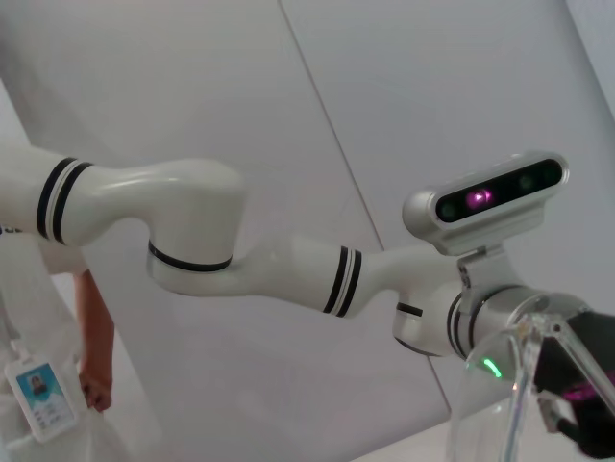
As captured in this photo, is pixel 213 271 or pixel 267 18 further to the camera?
pixel 267 18

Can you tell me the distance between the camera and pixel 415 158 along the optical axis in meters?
0.804

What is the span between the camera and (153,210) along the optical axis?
437 millimetres

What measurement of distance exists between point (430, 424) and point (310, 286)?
449 millimetres

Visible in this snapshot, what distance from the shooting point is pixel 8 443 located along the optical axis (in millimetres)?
628

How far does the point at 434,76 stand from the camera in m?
0.794

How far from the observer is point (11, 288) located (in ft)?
2.276

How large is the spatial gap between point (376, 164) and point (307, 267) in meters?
0.367

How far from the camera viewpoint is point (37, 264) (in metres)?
0.736

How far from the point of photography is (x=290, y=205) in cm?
79.9

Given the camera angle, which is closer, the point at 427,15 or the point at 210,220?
the point at 210,220

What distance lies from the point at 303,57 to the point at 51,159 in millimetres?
412

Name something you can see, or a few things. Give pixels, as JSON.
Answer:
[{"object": "clear glasses", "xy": [505, 404]}]

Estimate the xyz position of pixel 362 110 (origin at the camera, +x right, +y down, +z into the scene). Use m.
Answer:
(0.066, -0.167, 0.793)

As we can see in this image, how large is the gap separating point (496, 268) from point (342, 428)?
484 millimetres

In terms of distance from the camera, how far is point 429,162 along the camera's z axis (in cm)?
80.6

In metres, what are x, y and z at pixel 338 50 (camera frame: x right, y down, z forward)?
(0.033, -0.243, 0.779)
